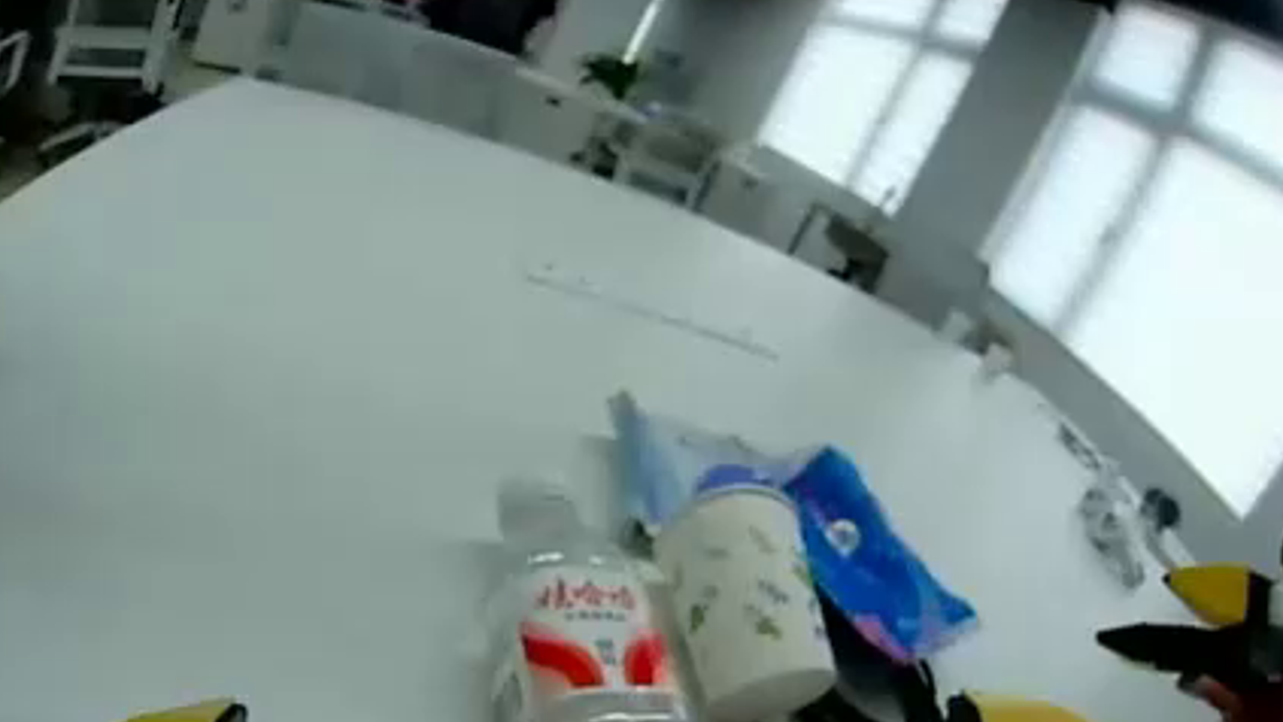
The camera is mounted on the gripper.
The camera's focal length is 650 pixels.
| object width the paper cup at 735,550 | 5.4 centimeters |
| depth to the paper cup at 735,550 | 24.5 centimeters |
